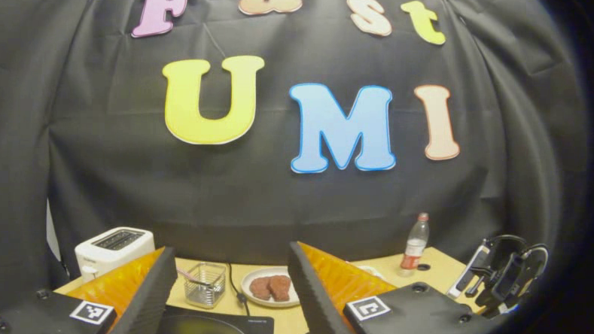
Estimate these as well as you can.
<question>What is the true 3D distance from the white toaster near 114,248 to point 206,67? Report lengths in centimetres.</question>
<answer>69.5 centimeters</answer>
<question>distance camera point 248,237
Report lengths in centimetres.</question>
<answer>73.8 centimeters</answer>
